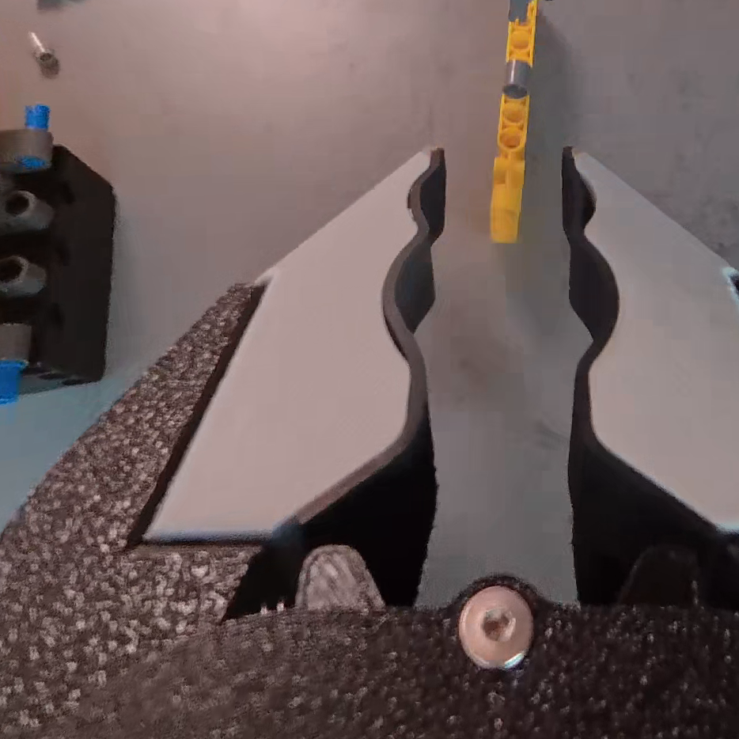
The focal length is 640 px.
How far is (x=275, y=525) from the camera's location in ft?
0.237

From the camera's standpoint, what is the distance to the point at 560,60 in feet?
0.593

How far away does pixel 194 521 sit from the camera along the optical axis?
2.94 inches

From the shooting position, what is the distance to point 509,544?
0.528 ft

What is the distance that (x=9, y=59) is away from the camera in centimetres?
21.3

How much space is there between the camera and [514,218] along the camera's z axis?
160 mm

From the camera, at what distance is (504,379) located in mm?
168

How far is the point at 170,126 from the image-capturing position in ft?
0.653

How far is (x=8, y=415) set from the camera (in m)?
0.189
